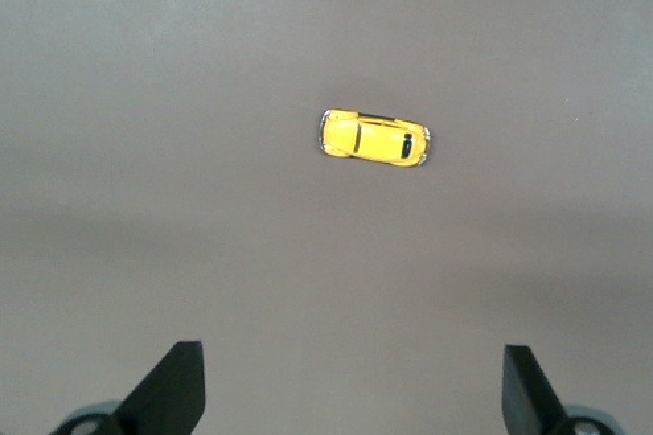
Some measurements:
To line up with the yellow beetle car, the gripper must shift left.
The approach depth from the fingertips to the yellow beetle car is about 35.4 centimeters.
The TCP, moving up or down in the tool frame to center on the yellow beetle car, needs to go 5.5 centimeters up.
